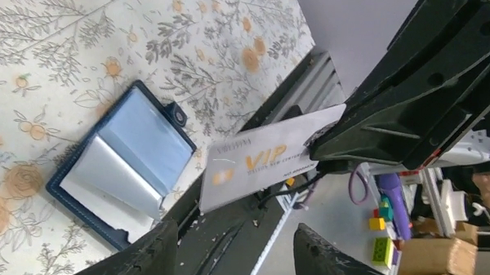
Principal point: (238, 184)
What translation vector, in millimetres, points from the camera to the thin credit card? Axes: x right, y down, z forward.
Answer:
12, -15, 185
in camera coordinates (x right, y down, z forward), what is the position of the wallet? use millimetres.
Answer:
-115, -3, 322
